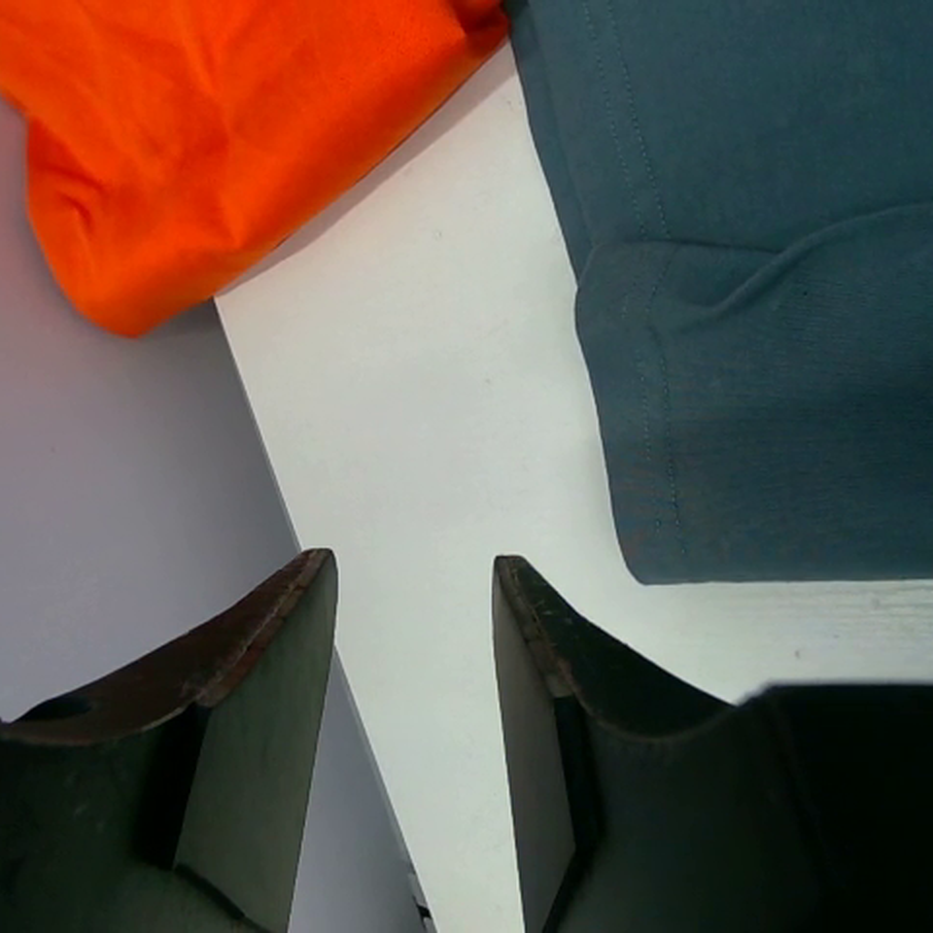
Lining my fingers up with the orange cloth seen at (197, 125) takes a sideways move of 3.4 inches to the left.
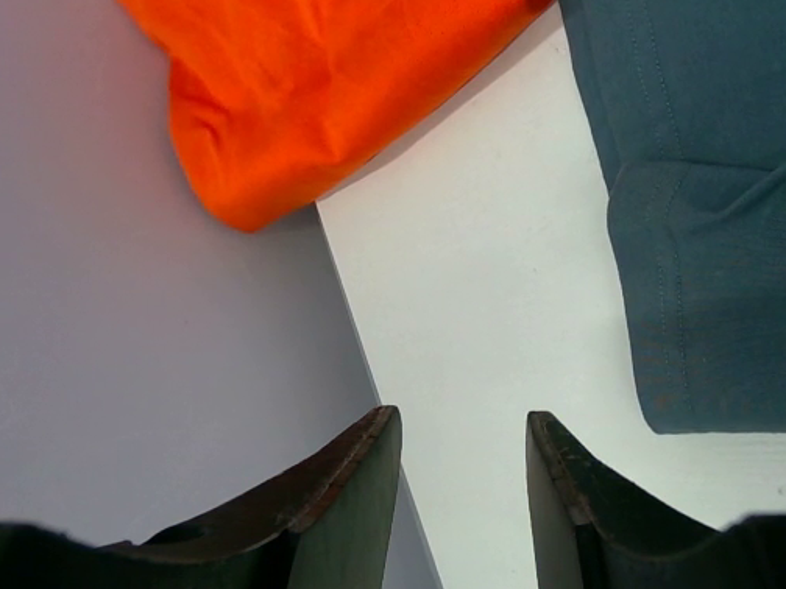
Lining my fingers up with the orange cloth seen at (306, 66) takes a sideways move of 3.2 inches to the left.
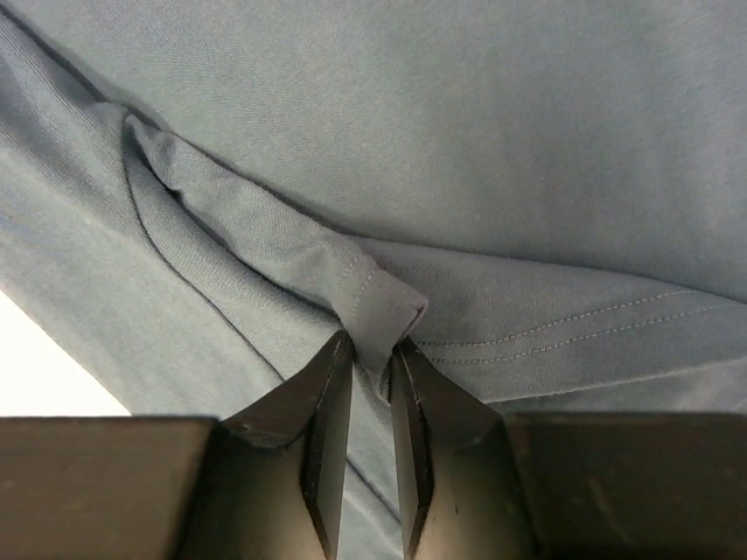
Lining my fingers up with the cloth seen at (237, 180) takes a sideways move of 1.5 inches to the left.
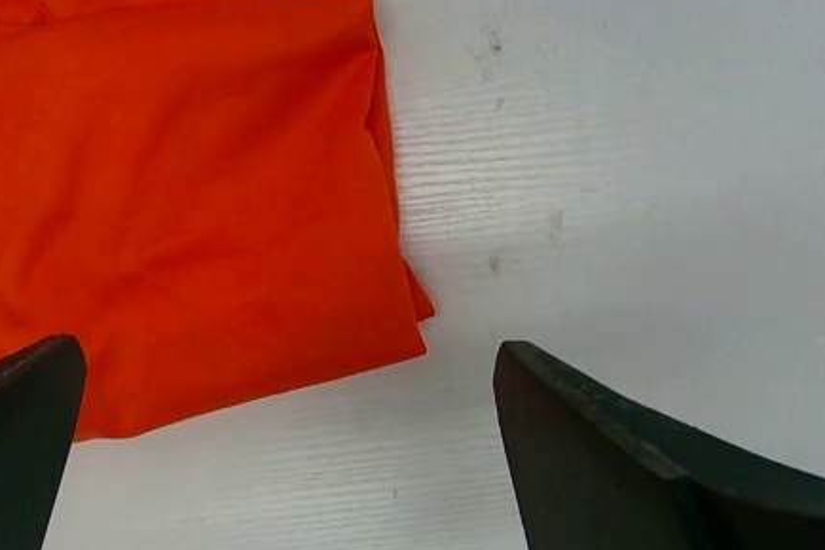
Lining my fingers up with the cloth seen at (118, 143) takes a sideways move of 2.8 inches to the left.
